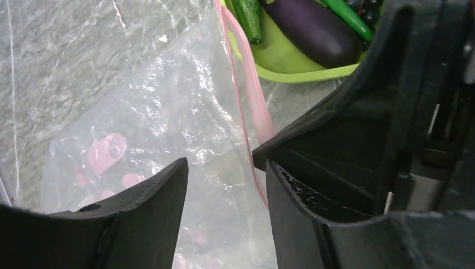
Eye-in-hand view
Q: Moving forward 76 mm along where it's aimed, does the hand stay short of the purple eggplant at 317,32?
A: Yes.
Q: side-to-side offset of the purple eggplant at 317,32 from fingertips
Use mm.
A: 89 mm to the right.
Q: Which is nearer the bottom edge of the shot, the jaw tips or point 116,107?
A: The jaw tips.
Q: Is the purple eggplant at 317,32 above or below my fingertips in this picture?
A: Above.
